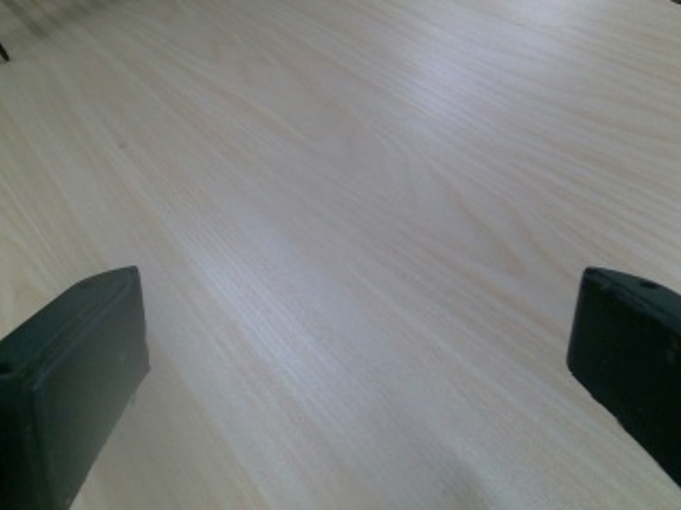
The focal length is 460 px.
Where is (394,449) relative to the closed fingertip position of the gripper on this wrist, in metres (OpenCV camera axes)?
(0.016, 0.056, 0.041)

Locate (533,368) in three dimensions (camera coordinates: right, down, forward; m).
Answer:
(0.069, 0.041, 0.169)

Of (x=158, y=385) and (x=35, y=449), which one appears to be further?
(x=158, y=385)

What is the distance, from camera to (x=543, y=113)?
0.833 feet

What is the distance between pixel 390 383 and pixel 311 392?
2.9cm

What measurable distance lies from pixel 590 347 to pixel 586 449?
0.267 ft

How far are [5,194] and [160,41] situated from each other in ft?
0.524

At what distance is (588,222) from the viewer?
0.683ft

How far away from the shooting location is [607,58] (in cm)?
28.1

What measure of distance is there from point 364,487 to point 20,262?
18.6cm

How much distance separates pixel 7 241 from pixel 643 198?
0.302m

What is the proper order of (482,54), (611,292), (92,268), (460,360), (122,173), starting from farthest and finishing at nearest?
(482,54) → (122,173) → (92,268) → (460,360) → (611,292)

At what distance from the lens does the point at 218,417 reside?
162 millimetres

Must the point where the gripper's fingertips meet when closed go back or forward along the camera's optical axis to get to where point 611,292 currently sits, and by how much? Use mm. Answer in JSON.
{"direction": "back", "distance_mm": 28}

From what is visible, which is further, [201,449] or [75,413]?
[201,449]

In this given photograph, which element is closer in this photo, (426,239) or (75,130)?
(426,239)

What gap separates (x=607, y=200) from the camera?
0.215 m

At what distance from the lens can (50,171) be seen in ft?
0.813

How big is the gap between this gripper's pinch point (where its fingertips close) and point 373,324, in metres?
0.073

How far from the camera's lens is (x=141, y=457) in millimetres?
154

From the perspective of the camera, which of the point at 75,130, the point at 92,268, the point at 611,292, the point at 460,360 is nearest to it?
the point at 611,292

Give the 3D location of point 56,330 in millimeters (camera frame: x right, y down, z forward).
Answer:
(-43, 11, 67)

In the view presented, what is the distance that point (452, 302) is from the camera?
187 millimetres

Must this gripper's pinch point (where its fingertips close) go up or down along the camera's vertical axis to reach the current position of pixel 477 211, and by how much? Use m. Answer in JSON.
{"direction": "up", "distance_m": 0.028}

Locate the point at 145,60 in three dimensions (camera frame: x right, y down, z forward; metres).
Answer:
(-0.135, -0.135, 0.312)

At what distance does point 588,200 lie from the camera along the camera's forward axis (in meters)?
0.216

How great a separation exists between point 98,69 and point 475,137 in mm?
256
